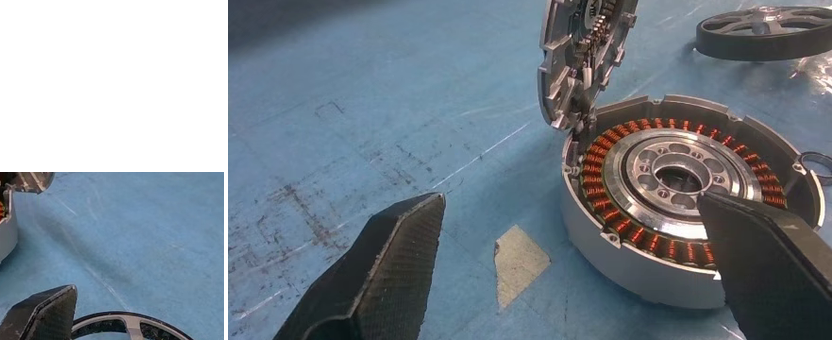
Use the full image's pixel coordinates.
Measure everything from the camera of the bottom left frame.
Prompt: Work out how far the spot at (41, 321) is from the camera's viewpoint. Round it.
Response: About 8 centimeters.

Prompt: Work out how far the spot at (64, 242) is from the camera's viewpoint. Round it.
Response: About 24 centimeters.

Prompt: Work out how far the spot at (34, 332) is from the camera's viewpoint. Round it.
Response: About 7 centimeters.

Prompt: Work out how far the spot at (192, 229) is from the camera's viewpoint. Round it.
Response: About 25 centimeters.

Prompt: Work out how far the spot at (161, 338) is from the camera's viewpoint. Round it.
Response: About 16 centimeters.

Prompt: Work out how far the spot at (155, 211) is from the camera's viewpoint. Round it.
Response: About 27 centimeters.

